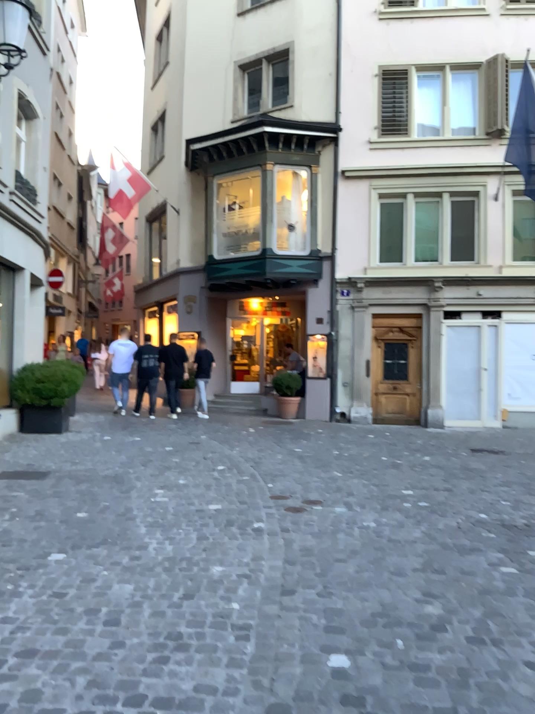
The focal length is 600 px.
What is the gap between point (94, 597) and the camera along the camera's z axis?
10.5 feet

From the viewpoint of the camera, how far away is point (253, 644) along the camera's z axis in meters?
2.72

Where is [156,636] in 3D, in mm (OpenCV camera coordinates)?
(-507, 1317, 2766)

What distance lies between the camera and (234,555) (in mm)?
3994

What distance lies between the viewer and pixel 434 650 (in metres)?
2.67

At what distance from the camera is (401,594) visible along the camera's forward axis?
10.9ft

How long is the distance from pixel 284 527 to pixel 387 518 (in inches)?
35.1

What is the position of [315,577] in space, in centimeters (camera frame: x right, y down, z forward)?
(29, 136, 360)

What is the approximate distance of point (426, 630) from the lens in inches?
113

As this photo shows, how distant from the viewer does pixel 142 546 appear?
409 cm

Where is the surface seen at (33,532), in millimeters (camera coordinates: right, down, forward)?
(-1681, 1323, 4340)

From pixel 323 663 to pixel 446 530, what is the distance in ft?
7.72

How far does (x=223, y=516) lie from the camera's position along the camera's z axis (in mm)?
4988

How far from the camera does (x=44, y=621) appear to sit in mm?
2898
